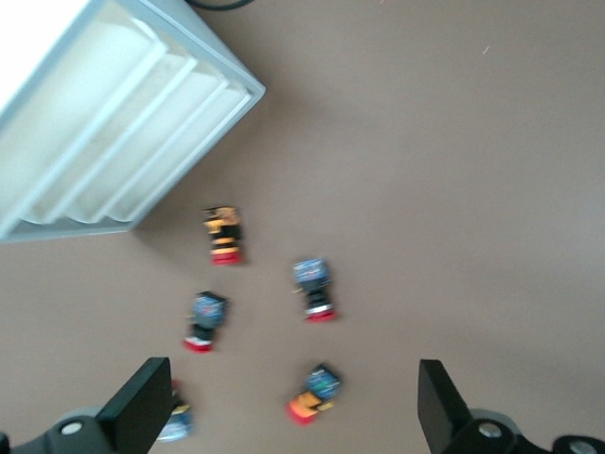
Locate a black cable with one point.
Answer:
[221,8]

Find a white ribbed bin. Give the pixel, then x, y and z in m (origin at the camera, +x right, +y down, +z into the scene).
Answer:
(91, 122), at (-0.181, -0.090, 0.368)

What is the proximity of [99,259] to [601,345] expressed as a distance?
676mm

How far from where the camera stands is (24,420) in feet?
2.29

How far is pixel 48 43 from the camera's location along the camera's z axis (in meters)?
0.29

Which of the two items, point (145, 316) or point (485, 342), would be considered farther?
point (145, 316)

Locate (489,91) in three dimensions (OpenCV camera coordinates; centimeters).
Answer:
(21.9, -15.9, 48.0)

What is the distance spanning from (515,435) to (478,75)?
1.545 feet

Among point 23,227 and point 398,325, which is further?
point 398,325

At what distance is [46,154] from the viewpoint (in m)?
0.37

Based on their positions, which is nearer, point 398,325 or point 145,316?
point 398,325

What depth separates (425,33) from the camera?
0.50 m

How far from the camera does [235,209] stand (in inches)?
22.65

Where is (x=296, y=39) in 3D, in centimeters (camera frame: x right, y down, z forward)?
(-0.7, -24.2, 54.0)

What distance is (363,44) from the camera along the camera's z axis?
518mm

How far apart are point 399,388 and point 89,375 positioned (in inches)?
18.52

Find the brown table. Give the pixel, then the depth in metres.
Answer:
(480, 177), 0.488 metres

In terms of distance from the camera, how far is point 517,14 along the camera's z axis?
1.536 ft

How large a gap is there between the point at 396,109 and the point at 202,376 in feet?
1.48

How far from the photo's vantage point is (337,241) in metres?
0.54
